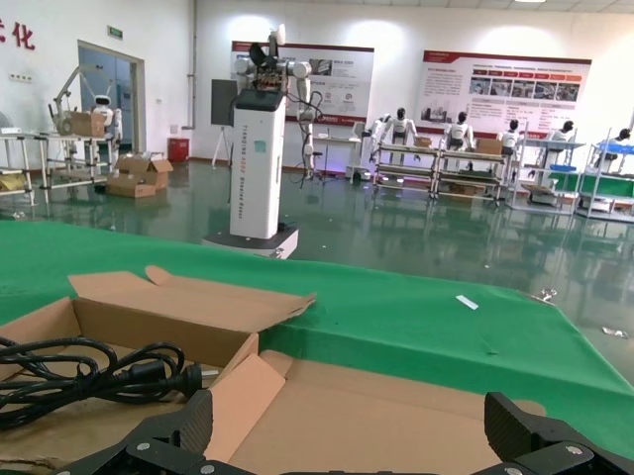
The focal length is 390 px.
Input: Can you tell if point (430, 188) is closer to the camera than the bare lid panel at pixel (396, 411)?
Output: No.
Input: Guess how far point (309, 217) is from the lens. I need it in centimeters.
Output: 422.2 cm.
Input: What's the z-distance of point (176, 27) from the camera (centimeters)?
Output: 628.0 cm.
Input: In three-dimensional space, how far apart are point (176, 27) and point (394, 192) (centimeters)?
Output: 445.2 cm.
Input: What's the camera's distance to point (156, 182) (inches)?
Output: 192.4 in.
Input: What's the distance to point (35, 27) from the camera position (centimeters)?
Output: 446.8 cm.
